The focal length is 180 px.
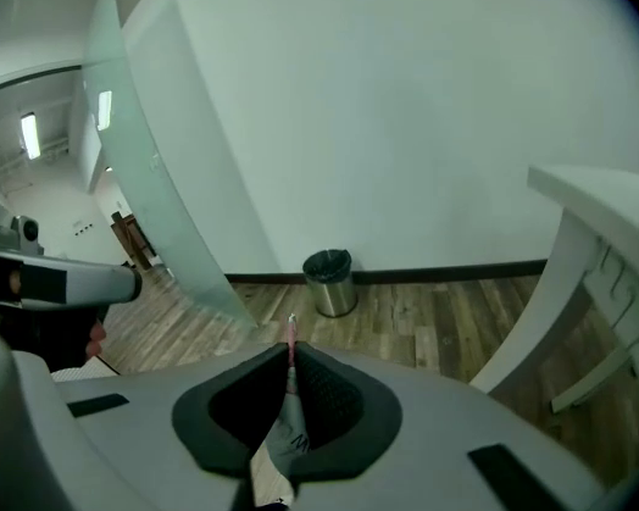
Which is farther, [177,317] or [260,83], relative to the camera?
[177,317]

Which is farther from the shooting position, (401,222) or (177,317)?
(177,317)

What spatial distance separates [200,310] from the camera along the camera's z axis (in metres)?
1.28

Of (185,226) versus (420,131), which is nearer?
(420,131)

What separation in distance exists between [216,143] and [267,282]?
1.02 metres

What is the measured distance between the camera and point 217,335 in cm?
102.7

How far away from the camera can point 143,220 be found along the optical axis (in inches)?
34.87

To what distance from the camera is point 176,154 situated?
70.8cm

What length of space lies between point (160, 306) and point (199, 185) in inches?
54.40

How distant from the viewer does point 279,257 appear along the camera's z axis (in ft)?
3.96

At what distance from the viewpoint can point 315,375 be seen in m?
0.09

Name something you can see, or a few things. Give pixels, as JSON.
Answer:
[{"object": "thin pale wrapper", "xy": [273, 453]}]

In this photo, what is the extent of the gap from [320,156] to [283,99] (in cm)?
31.4

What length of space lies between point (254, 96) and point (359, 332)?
49.06 inches

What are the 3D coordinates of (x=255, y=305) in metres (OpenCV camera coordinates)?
(-0.441, 0.354, 1.207)

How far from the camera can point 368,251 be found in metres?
1.01

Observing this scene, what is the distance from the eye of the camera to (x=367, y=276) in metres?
1.10

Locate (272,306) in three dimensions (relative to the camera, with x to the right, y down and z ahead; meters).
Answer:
(-0.305, 0.342, 1.164)
